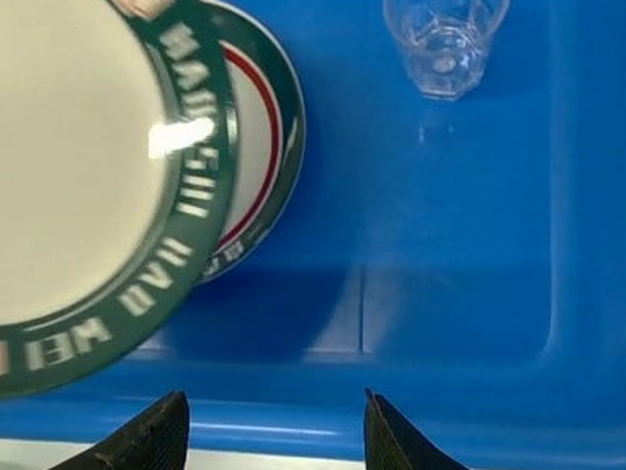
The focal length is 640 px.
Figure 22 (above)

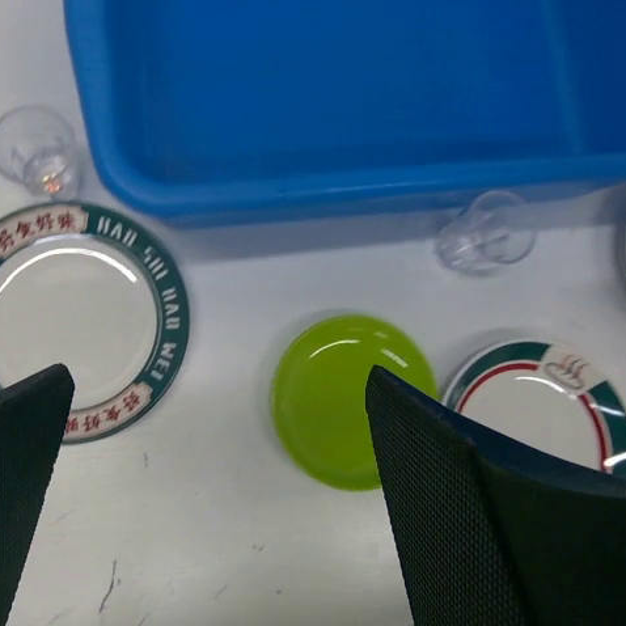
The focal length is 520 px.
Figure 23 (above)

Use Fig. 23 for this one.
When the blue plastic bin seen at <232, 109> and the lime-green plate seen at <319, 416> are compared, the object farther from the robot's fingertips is the blue plastic bin.
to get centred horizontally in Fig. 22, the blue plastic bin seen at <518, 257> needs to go left.
